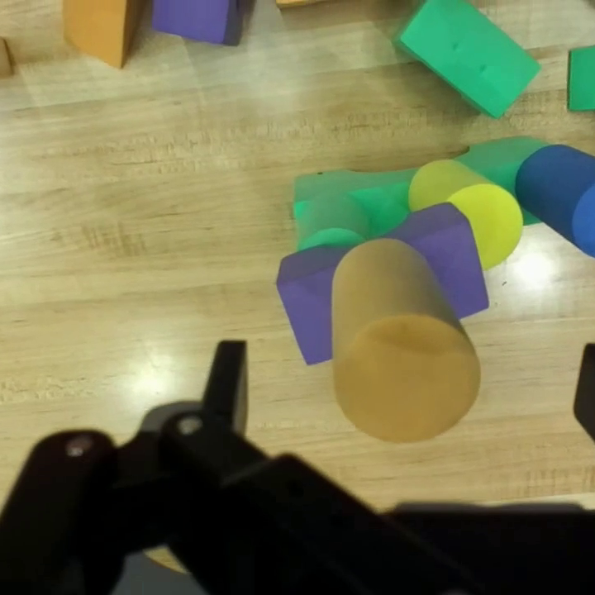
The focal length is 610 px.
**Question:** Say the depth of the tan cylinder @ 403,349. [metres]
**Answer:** 0.150 m.

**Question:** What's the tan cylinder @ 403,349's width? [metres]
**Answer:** 0.035 m.

